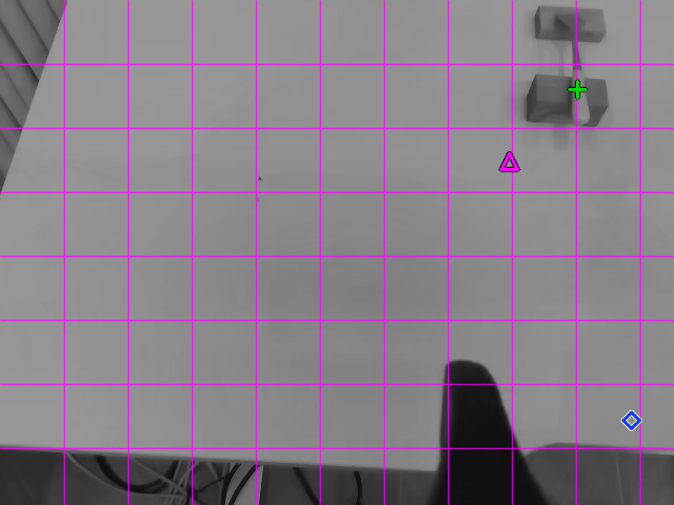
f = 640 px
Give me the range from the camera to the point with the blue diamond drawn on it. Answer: 47.6 cm.
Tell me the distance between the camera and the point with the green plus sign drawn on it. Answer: 56.5 cm.
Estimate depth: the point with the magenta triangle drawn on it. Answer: 58.0 cm.
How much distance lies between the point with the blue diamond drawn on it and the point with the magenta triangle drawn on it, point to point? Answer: 23.9 cm.
